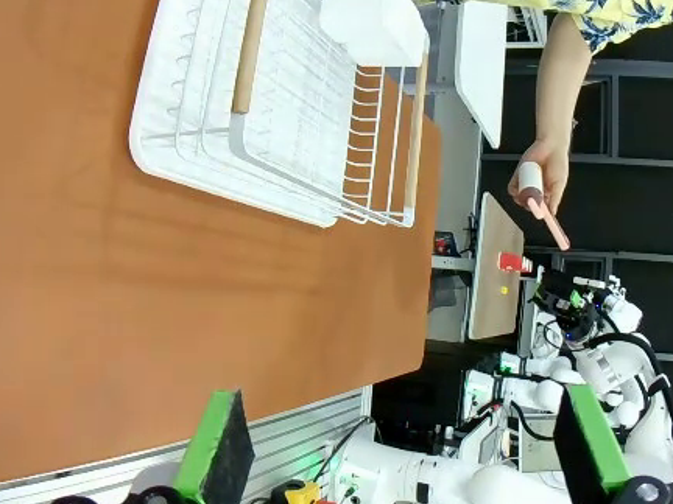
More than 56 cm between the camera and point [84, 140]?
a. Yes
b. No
b
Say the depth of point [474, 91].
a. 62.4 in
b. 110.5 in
a
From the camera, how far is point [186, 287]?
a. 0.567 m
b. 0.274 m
a
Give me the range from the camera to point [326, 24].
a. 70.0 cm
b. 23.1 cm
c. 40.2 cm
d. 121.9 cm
a
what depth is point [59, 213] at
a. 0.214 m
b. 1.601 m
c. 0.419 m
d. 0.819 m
c
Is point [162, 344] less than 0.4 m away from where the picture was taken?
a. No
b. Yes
a
